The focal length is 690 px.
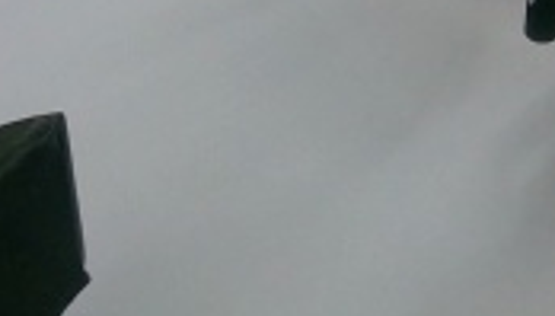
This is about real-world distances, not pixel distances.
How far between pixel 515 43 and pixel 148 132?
18.0 centimetres

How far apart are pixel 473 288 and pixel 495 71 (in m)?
0.123

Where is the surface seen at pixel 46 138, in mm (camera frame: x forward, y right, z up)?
(85, -27, 2)

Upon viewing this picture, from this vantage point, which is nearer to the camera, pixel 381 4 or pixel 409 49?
pixel 409 49

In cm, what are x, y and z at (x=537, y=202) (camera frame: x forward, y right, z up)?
(25.9, 10.0, -1.7)

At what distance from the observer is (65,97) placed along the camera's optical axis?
0.306 m

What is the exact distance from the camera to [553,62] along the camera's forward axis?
319 mm

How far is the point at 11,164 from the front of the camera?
3.12 inches

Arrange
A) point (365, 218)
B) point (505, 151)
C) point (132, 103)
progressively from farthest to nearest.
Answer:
point (132, 103)
point (505, 151)
point (365, 218)

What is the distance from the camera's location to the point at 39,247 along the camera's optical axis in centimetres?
8.5

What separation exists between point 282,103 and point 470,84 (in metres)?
0.086

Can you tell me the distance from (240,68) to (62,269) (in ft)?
0.773

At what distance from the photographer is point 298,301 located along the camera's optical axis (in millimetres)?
233

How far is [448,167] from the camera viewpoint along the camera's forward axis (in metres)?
0.272

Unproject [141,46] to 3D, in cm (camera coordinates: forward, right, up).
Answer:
(33.1, -6.2, 5.3)

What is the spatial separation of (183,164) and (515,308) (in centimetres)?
13.4

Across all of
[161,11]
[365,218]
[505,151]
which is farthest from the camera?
[161,11]

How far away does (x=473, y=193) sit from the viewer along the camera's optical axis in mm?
263

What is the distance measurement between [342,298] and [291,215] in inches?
1.55

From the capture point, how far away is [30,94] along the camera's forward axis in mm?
307

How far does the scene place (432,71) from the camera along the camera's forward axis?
316mm

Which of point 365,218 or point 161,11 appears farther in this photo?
point 161,11

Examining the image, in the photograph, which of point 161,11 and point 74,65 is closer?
point 74,65
